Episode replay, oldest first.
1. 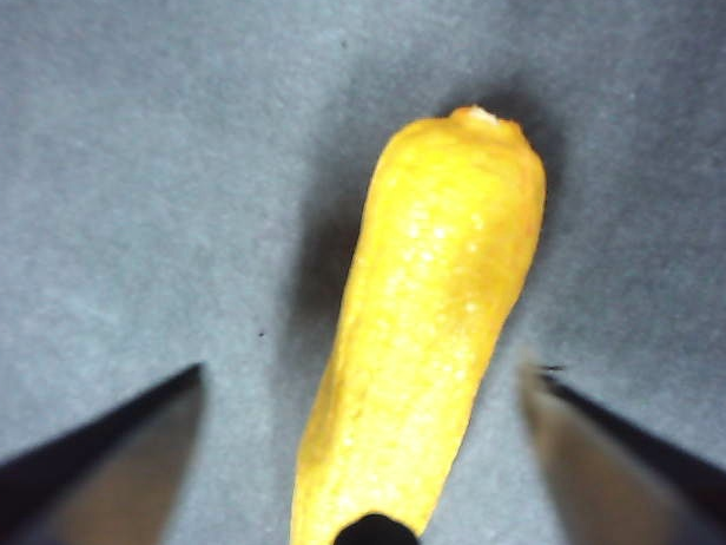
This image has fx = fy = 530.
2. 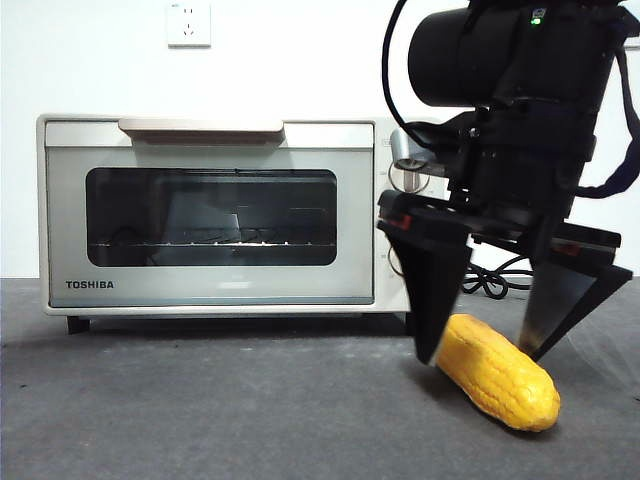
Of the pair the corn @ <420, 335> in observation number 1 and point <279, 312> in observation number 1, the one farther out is point <279, 312> in observation number 1.
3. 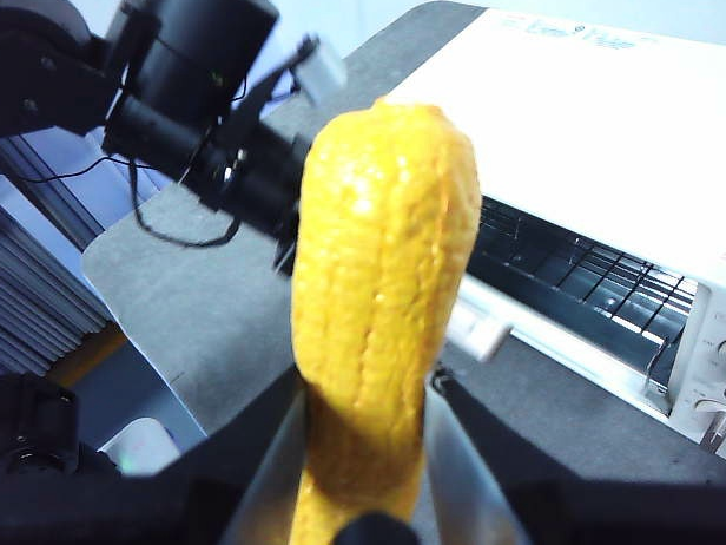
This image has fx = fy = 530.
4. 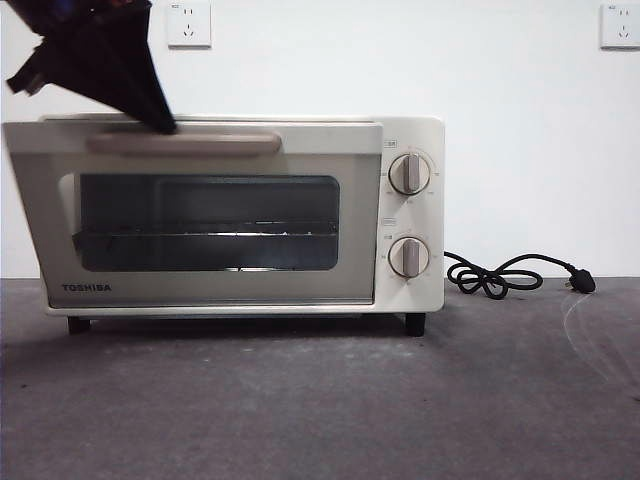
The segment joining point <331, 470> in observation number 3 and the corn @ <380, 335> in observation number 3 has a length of 0.031 metres.
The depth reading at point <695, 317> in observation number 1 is 0.143 metres.
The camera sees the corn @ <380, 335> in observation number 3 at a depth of 0.108 metres.
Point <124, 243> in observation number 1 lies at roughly 0.155 metres from the camera.
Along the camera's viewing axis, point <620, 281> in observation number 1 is 0.143 metres out.
